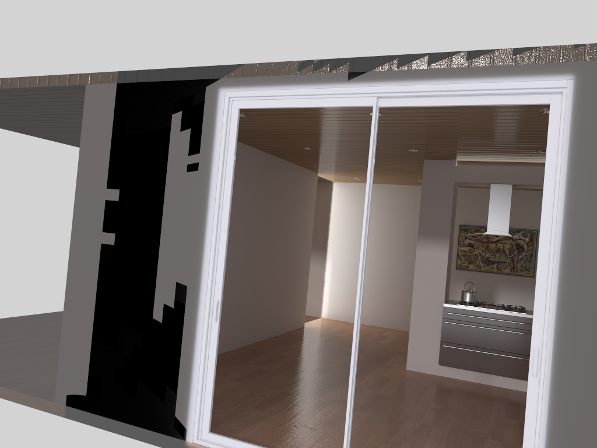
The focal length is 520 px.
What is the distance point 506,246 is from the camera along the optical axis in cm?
892

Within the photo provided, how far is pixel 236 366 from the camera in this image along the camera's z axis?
19.7 ft

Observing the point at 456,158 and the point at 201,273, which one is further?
the point at 456,158

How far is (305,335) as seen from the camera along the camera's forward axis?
27.2 feet

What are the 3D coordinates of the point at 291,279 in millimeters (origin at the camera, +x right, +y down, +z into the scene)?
(-118, 893, 8382)

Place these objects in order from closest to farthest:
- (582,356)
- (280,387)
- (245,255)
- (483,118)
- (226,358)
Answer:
(582,356), (483,118), (280,387), (226,358), (245,255)

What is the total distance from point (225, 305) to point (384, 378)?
7.05 feet

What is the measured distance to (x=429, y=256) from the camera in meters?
6.56

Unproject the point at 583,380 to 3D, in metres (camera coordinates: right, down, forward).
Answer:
(1.55, 0.85, 2.82)

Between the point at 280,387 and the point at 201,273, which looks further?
the point at 280,387

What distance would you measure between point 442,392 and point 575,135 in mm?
3671

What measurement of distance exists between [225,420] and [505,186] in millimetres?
4271

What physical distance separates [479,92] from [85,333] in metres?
3.51

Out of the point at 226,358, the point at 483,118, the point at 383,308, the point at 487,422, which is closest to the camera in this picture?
the point at 483,118

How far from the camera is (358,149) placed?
20.9 ft

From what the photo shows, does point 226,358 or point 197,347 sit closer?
point 197,347

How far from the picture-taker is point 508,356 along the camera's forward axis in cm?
603

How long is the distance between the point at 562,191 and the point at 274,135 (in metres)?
3.58

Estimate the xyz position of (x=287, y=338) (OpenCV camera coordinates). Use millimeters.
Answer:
(-164, 1747, 7885)

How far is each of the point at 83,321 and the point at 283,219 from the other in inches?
161

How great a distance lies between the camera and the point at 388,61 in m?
3.35

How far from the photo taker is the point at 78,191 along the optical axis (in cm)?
437

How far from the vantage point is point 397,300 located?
31.6 feet
